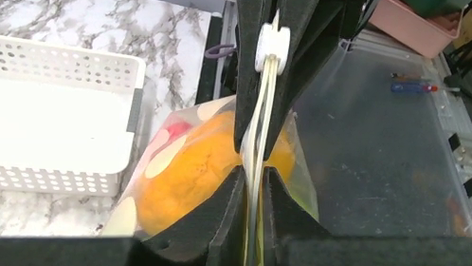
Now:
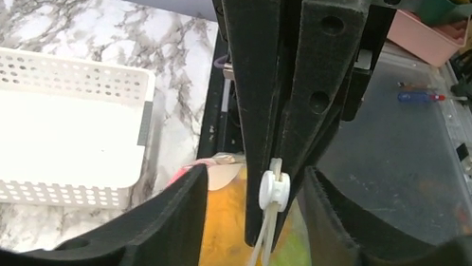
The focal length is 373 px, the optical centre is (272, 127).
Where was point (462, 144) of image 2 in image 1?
[454, 135]
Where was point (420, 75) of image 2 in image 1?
[413, 66]
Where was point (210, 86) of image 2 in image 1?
[202, 76]
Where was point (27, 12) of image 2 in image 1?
[17, 1]
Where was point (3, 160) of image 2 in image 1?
out of view
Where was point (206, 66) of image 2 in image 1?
[197, 56]
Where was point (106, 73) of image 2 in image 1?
[96, 61]
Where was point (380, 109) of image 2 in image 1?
[373, 100]
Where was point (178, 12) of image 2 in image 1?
[170, 2]
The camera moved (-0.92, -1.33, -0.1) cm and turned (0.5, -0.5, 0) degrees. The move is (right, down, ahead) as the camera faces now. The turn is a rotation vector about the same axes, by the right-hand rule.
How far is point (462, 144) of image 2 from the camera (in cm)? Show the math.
Same point in image 1: (454, 135)
Lens distortion: small
Corrected for the turn = (454, 135) rotated by (-0.5, 0.5, 0) degrees = (458, 138)
Shift in y = 138 − 144 = -6 px, too small to triangulate
Depth by eye ≈ 78.5 cm
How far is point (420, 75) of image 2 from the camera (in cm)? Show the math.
Same point in image 1: (413, 66)
Lens distortion: small
Corrected for the turn = (413, 66) rotated by (-0.5, 0.5, 0) degrees = (417, 69)
Shift in y = 69 − 75 = -6 px, too small to triangulate
Depth by eye ≈ 93.3 cm
